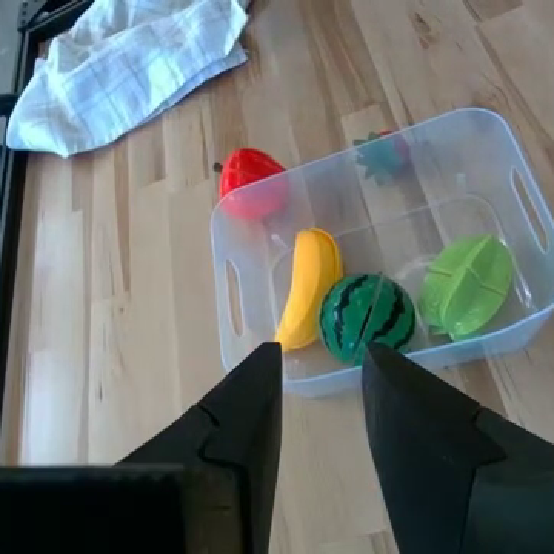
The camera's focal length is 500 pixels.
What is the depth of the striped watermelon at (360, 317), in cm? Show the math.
Physical size ≈ 6.2 cm
Edge pixels: (320, 333), (411, 299)
Size in the image = √((411 - 320)² + (333 - 299)²) = 97 px
Distance = focal length × physical size / size in the image = 500 × 6.2 / 97 = 32.0 cm
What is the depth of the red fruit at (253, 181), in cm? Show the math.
Physical size ≈ 5.6 cm
Edge pixels: (253, 148), (253, 217)
Size in the image = 217 - 148 = 69 px
Distance = focal length × physical size / size in the image = 500 × 5.6 / 69 = 40.6 cm
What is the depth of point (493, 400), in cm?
30.9
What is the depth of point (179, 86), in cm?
52.6
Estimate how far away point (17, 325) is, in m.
0.481
